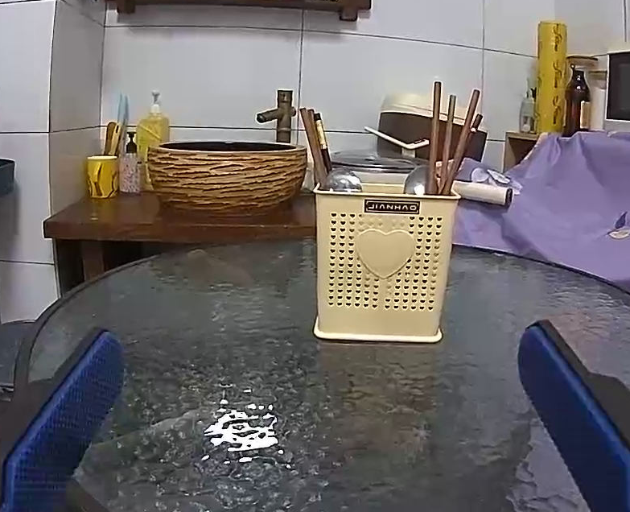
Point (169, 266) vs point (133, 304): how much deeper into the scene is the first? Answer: 6.1 inches.
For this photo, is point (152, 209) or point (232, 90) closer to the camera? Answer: Point (152, 209).
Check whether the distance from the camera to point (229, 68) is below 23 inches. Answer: No.
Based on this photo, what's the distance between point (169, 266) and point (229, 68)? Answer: 32.8 inches.
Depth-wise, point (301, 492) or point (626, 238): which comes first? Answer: Point (301, 492).
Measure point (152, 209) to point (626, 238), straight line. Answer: 41.3 inches.
